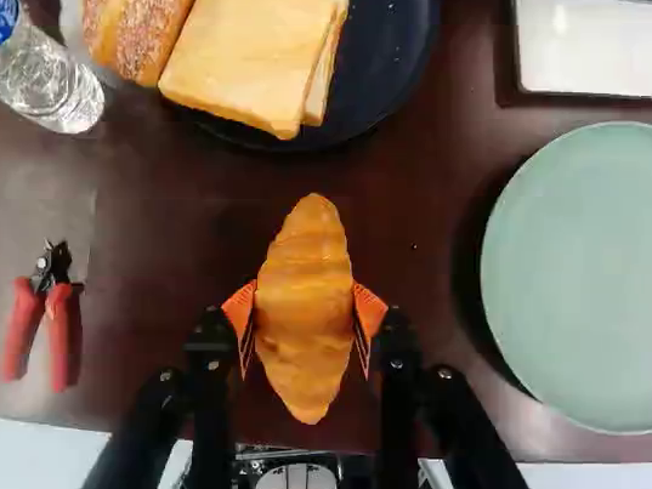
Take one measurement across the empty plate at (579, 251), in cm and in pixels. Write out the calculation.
Actual size ~ 23.9 cm
Opposite edges: (579, 128), (579, 425)
Apparent size = 425 - 128 = 297 px
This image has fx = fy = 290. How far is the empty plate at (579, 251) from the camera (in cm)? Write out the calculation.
Depth = focal length * actual size / apparent size = 290 * 23.9 / 297 = 23.3 cm
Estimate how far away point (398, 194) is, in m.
0.246
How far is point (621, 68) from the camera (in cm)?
23.5
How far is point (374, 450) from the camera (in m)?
0.237
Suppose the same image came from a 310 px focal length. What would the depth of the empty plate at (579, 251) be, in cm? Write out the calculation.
Depth = focal length * actual size / apparent size = 310 * 23.9 / 297 = 24.9 cm
